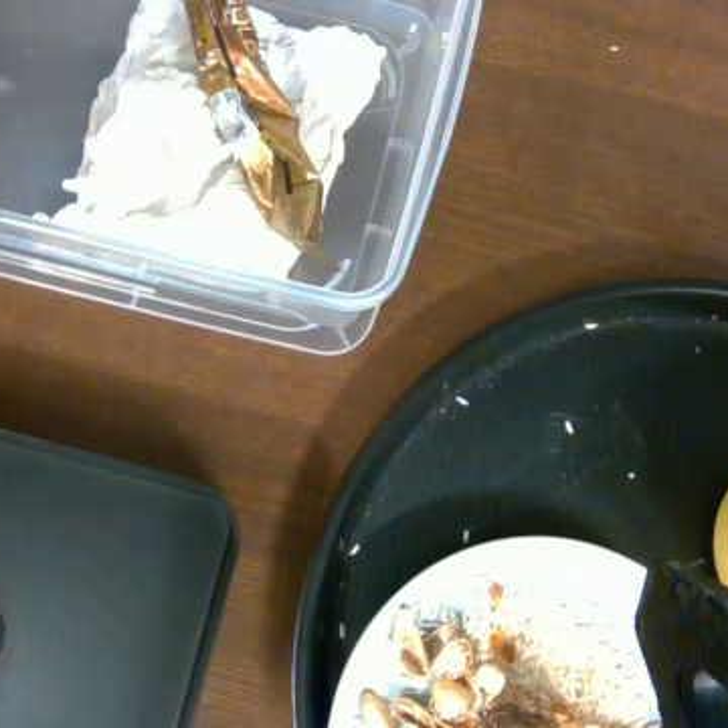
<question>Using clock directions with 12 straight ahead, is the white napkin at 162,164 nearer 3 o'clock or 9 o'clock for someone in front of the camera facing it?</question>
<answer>3 o'clock</answer>
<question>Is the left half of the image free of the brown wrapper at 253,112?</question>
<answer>no</answer>
